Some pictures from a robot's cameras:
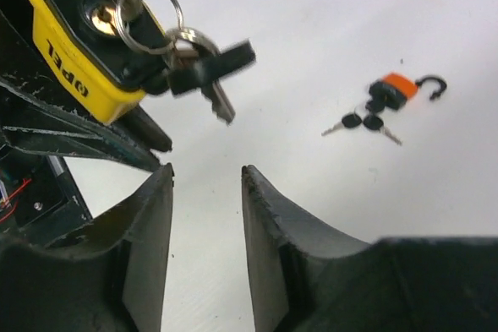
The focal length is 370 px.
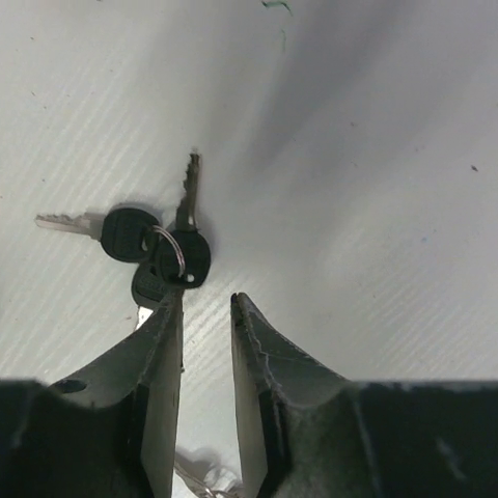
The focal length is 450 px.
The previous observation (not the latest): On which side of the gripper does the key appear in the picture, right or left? right
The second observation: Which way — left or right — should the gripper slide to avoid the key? right
